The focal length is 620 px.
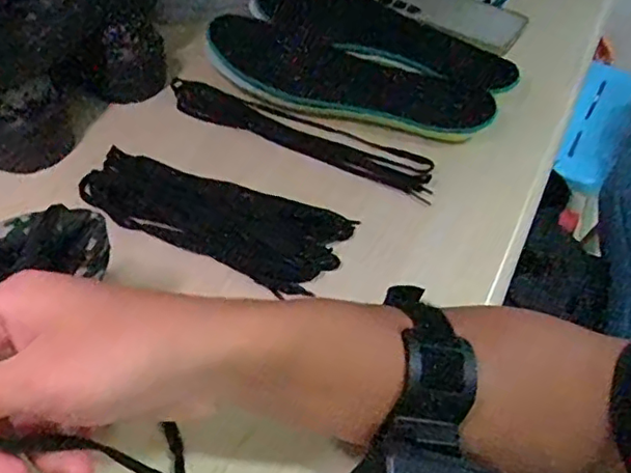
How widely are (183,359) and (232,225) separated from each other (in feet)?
0.659

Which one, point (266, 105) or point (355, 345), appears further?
point (266, 105)

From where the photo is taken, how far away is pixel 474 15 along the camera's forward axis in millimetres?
662

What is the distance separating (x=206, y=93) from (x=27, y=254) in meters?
0.274

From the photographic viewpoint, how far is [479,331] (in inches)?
13.16

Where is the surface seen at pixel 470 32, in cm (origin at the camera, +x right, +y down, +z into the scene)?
(17.3, -22.7, 68.6)

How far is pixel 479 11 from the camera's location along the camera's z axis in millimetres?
661

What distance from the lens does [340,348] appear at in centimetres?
27.6

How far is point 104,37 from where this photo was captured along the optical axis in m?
0.486

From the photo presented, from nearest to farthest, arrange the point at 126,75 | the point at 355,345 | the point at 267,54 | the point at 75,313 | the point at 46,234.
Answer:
the point at 75,313, the point at 355,345, the point at 46,234, the point at 126,75, the point at 267,54

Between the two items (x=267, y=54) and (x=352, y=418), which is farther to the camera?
(x=267, y=54)

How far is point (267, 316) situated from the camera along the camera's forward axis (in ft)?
0.872

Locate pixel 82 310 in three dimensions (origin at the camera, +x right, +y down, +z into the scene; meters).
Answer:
(-0.092, 0.029, 0.242)

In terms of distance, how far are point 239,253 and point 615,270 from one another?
45.4cm

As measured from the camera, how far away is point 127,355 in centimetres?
23.5

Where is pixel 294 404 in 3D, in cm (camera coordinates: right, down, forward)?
(-0.9, 7.4, 27.4)

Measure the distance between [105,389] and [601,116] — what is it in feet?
3.473

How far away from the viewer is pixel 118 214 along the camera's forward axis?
0.439m

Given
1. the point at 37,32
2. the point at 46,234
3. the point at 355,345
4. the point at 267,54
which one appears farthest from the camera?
the point at 267,54

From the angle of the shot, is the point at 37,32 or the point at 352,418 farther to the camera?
the point at 37,32

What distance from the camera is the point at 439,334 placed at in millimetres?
300

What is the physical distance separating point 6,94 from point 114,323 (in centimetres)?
26.0
